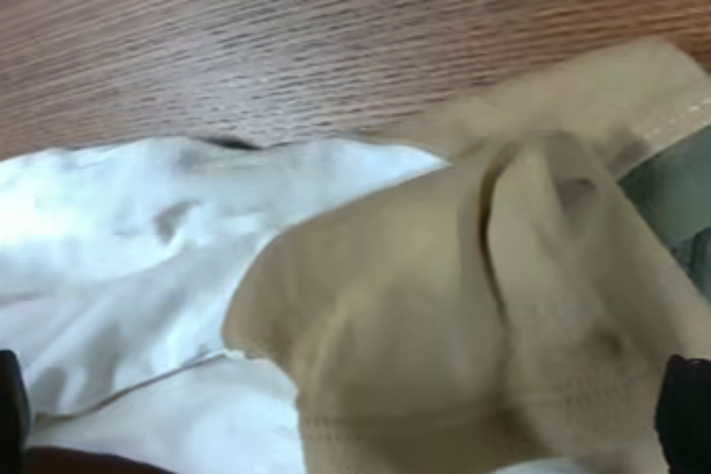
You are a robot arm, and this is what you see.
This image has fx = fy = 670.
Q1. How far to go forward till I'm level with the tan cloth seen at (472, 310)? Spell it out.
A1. Three centimetres

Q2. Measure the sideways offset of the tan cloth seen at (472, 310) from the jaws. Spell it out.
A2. Two centimetres right

